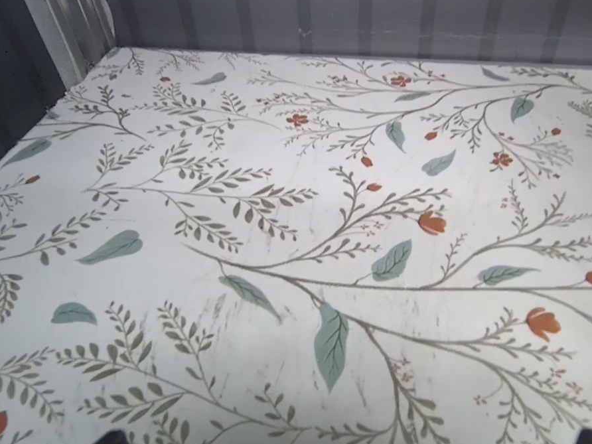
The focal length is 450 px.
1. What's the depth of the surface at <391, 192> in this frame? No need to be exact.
Roughly 26cm.
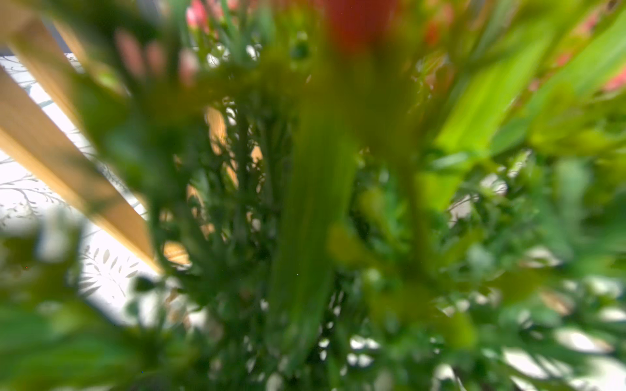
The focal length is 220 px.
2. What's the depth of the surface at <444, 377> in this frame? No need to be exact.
Roughly 6cm.
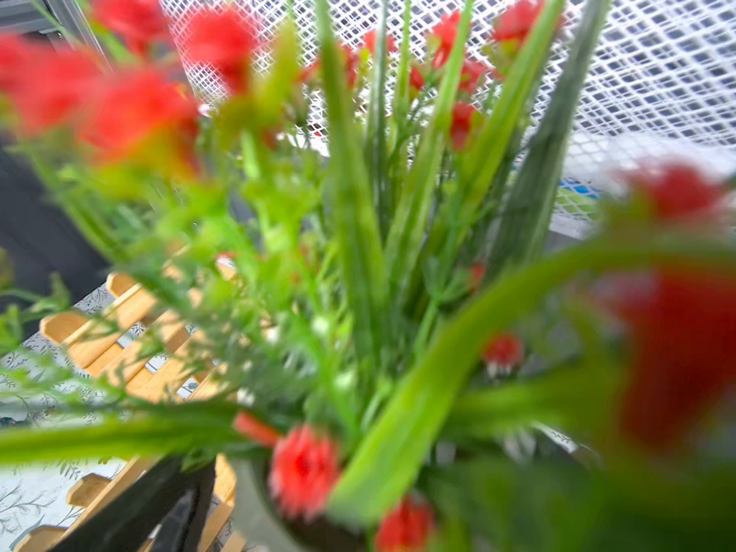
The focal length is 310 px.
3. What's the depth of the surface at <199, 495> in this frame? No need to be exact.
Roughly 9cm.
